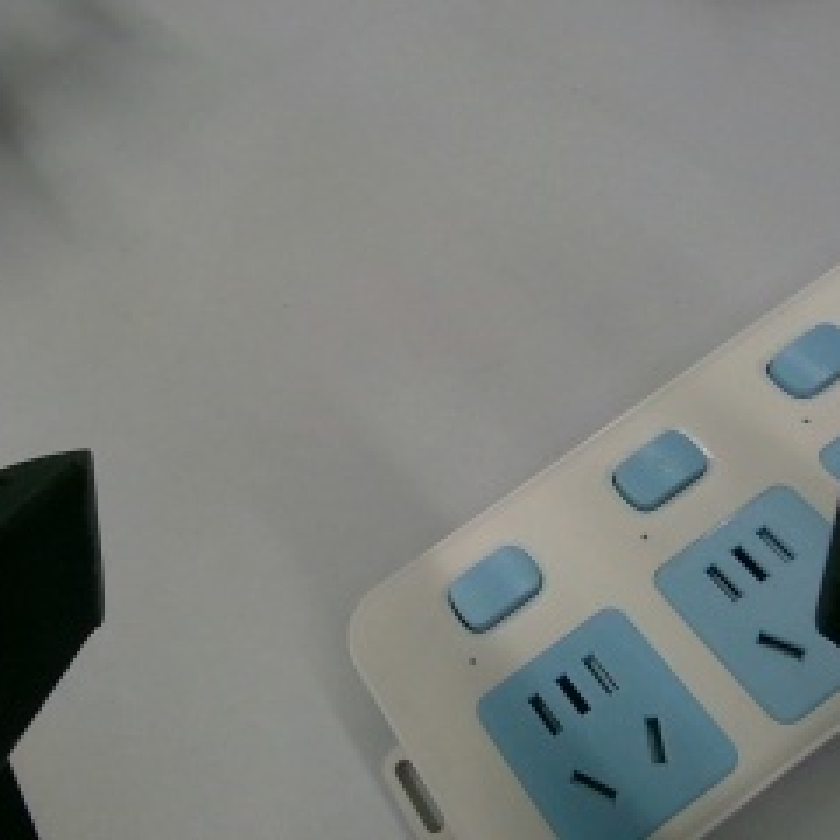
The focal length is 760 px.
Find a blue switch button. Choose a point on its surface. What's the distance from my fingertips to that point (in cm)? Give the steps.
Where the fingertips would meet: pixel (440, 464), depth ≈ 11.2 cm
Blue switch button: pixel (820, 358), depth ≈ 15.9 cm
Forward = object depth − fingertip depth = 15.9 − 11.2 = 4.7 cm
Right of the fingertips ≈ 8.4 cm
Down from the fingertips ≈ -1.9 cm
Total distance = √(forward² + right² + down²) = √(4.7² + 8.4² + (-1.9)²) = 9.8 cm
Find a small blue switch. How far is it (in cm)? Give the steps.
Position in the image: (663, 467)
Opposite edges: (623, 498), (693, 446)
Apparent span = √((693 − 623)² + (498 − 446)²) = 87 px
True span ≈ 1.8 cm
Depth = focal length × true span / apparent span = 760 × 1.8 / 87 = 15.7 cm
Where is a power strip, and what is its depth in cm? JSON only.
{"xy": [607, 673], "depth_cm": 14.1}
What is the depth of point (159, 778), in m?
0.181
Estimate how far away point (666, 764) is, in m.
0.131
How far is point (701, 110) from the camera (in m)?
0.242
